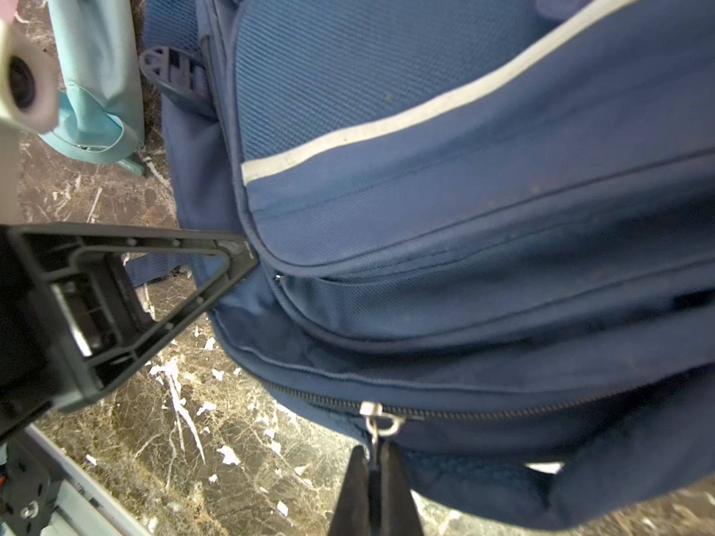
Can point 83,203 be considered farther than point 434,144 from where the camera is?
Yes

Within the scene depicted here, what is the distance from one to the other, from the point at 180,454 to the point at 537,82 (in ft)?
1.046

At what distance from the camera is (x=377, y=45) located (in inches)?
4.13

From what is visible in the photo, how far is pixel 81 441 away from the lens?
295mm

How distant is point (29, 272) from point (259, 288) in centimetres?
8.0

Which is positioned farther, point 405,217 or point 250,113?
point 250,113

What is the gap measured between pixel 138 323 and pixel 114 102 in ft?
0.680

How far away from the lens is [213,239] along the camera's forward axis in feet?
0.462

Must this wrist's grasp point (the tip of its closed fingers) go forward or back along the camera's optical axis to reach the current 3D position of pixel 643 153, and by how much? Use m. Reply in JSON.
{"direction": "back", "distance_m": 0.021}

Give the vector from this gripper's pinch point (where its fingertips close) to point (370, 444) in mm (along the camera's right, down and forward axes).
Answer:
(1, 5, 6)

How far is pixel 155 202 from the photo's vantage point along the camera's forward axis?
286 millimetres

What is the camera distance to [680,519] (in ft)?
0.443

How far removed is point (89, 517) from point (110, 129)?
1.045 feet

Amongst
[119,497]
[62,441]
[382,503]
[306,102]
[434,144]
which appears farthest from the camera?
[62,441]

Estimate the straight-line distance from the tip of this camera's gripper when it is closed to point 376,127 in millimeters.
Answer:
96

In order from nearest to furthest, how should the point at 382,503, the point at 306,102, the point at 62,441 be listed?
the point at 382,503
the point at 306,102
the point at 62,441

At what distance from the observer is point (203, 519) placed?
0.236 meters

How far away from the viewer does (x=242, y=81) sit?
0.130m

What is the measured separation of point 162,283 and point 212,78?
0.182 metres

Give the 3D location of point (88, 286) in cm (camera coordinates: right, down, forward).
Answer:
(-10.5, 0.7, 12.3)

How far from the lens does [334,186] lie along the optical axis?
0.110 m

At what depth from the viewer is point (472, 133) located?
0.290 feet

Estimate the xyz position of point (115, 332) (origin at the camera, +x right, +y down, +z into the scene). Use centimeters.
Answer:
(-9.8, 2.4, 12.6)

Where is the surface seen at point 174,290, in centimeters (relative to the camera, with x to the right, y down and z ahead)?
(-15.6, 1.8, 26.8)

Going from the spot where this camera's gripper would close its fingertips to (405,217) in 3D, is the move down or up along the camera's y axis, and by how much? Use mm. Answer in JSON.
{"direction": "up", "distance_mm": 66}

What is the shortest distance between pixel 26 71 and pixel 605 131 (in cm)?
21.2
